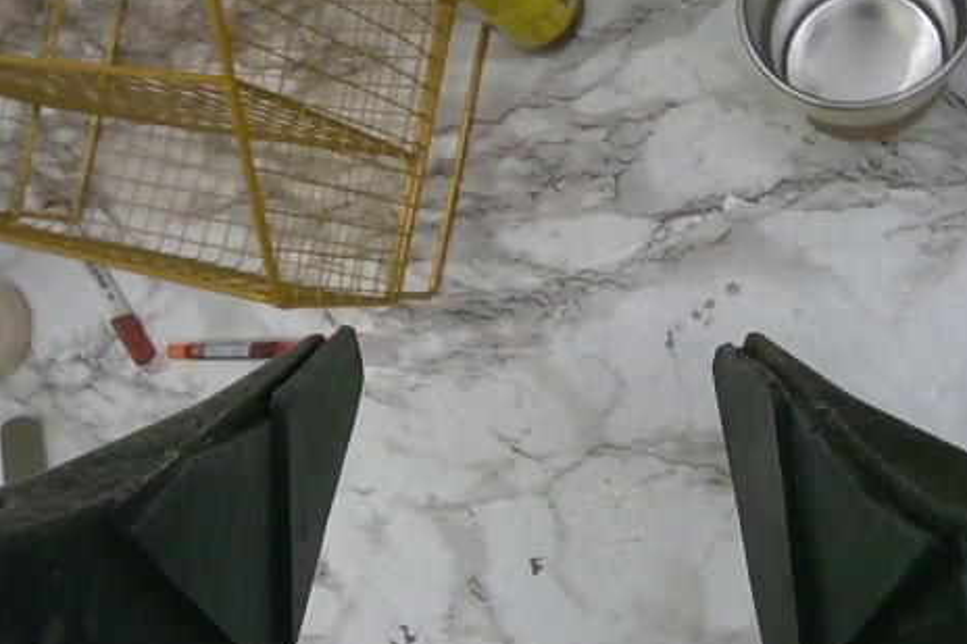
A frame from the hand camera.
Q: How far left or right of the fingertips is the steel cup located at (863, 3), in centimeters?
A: right 13 cm
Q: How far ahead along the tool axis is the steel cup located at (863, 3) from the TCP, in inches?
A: about 9 in
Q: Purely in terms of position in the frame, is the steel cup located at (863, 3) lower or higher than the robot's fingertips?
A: higher
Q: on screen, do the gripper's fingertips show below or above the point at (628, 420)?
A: above
